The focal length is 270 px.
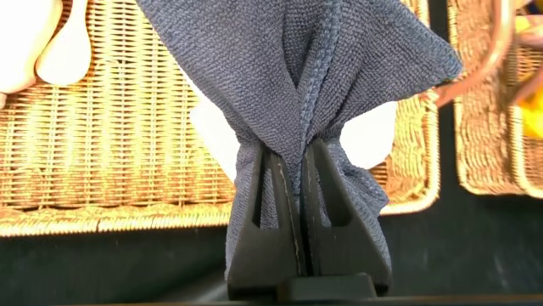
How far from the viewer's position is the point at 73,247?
239 mm

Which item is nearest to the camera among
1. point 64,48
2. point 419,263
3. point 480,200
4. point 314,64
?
point 314,64

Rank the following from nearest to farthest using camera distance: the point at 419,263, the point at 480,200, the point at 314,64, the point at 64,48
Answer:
the point at 314,64 < the point at 64,48 < the point at 419,263 < the point at 480,200

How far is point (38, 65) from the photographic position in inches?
8.98

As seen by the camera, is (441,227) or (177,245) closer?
(177,245)

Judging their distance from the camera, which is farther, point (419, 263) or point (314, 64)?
point (419, 263)

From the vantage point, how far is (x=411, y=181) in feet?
0.81

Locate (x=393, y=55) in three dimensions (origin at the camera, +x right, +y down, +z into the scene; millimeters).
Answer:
(43, -32, 91)

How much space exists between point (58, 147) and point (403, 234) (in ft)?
1.13

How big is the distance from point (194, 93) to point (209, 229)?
13.0 cm

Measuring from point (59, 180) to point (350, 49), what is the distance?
25.6 centimetres

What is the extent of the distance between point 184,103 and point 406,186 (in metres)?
0.22

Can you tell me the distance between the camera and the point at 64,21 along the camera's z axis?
0.779 ft

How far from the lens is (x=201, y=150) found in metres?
0.26

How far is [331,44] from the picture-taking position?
0.09 metres

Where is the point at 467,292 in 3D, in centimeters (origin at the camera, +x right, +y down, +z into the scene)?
(22.1, 15.5, 29.8)

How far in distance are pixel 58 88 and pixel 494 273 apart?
0.48m

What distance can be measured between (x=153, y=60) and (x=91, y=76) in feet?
0.18

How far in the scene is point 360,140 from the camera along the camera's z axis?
9.62 inches

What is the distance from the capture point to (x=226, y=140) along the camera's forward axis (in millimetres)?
233

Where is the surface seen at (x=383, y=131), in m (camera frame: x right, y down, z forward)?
(0.107, -0.019, 0.250)

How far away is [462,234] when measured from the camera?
12.04 inches
